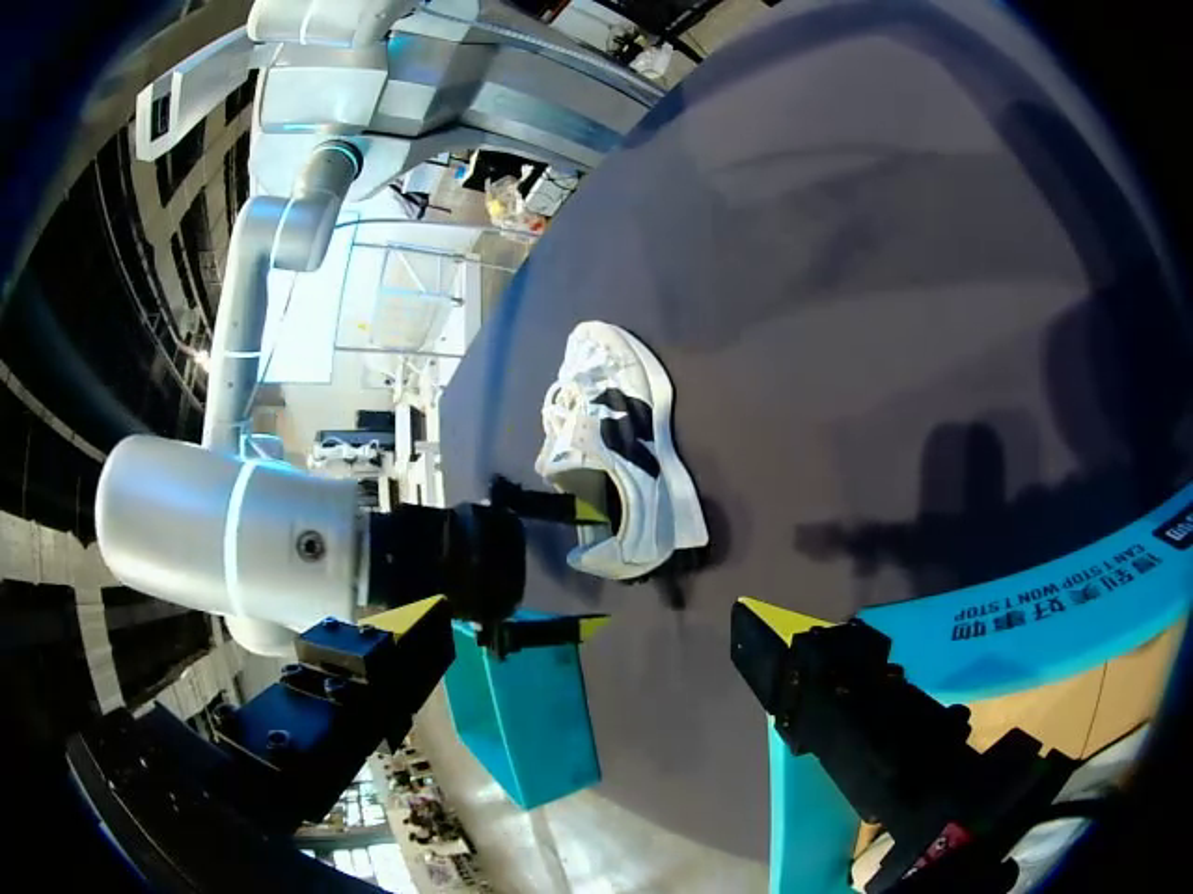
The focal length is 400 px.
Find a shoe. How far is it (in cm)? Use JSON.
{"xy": [606, 455], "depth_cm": 33.3}
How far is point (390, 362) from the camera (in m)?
3.84
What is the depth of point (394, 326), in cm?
358.1
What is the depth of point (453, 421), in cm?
104.0
